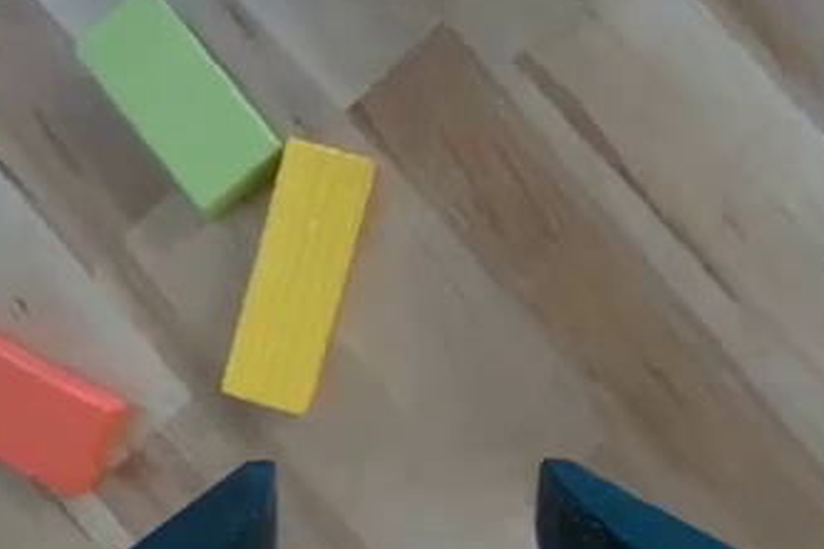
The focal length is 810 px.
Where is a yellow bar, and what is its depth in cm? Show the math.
Pixel: (299, 274)
Edge pixels: (266, 406), (333, 148)
Apparent size = √((333 - 266)² + (406 - 148)²) = 267 px
Actual size ≈ 7.3 cm
Depth = focal length × actual size / apparent size = 810 × 7.3 / 267 = 22.1 cm
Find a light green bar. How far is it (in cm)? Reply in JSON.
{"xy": [174, 98], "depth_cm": 22.4}
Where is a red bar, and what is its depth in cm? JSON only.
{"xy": [18, 403], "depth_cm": 23.4}
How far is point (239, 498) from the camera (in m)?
0.09
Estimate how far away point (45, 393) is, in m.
0.23
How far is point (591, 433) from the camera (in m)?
0.23
